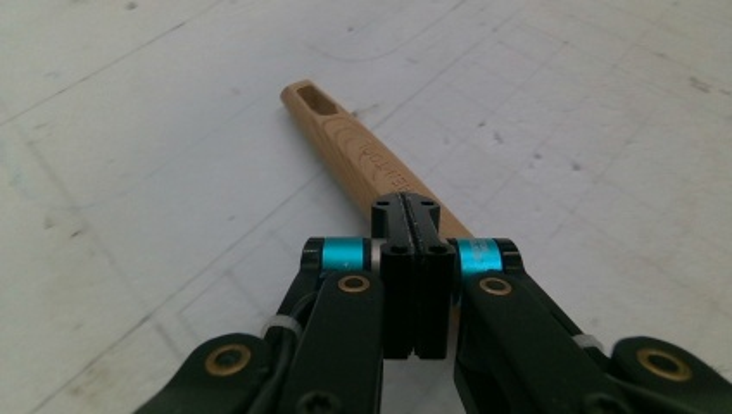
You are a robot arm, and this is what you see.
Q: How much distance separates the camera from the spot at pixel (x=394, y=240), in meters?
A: 0.079 meters or so.
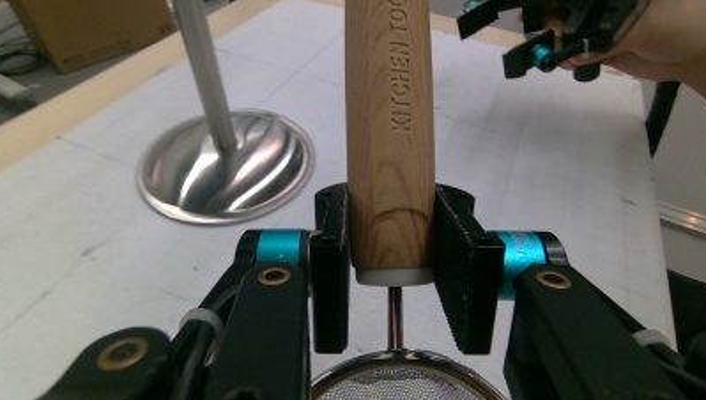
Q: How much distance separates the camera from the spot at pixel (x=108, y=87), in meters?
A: 0.425 meters or so.
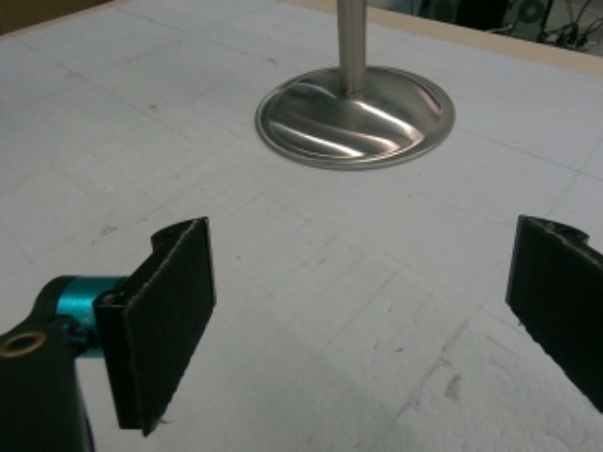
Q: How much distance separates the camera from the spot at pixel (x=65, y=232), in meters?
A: 0.244 meters or so.
